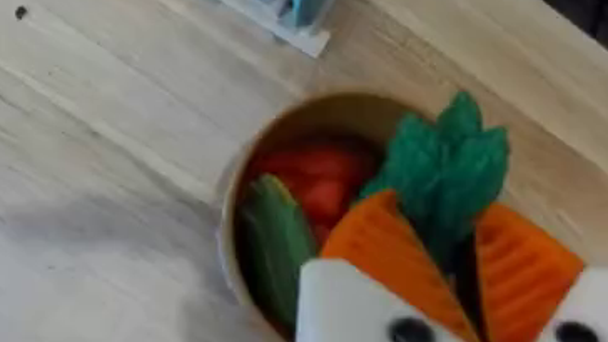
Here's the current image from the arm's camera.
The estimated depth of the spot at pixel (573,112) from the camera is 0.46 meters.
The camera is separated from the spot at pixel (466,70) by 0.44 meters.
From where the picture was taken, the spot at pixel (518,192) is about 0.43 meters away.
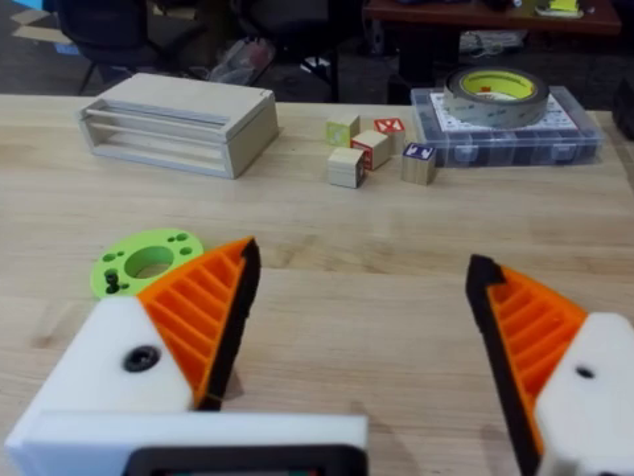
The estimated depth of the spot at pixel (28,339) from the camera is 0.37 meters.
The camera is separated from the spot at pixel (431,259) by 0.41 meters.
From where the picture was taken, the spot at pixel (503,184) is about 0.48 meters away.
